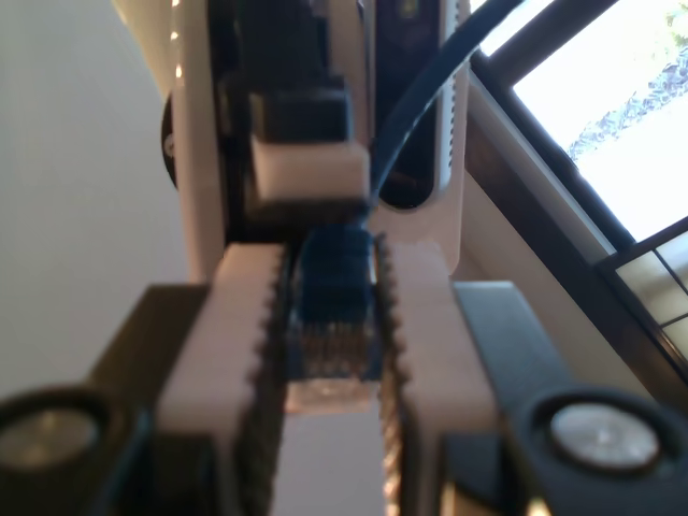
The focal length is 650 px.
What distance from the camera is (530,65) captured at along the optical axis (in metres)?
2.515

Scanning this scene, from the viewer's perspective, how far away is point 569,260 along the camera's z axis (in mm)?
2460

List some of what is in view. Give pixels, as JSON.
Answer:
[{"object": "bright window", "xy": [602, 87]}, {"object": "cable", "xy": [334, 291]}]

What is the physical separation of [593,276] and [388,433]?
2.547m

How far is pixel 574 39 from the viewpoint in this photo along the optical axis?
2490mm

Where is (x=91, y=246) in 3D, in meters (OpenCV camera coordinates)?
(-0.399, -0.025, 1.053)

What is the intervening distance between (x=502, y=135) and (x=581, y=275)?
1.966 ft

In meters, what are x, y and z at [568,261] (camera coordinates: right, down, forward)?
(0.849, -0.002, 2.464)

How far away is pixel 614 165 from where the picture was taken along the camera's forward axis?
2.524m

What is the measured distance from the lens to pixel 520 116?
2528 mm

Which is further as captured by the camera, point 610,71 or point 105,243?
point 610,71

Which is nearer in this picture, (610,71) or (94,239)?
(94,239)

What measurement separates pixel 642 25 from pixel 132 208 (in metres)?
2.171

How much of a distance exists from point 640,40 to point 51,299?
2.310m

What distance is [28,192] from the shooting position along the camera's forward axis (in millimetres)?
1031

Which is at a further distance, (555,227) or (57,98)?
(555,227)

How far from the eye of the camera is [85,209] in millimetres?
1055

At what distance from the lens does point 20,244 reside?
3.352ft
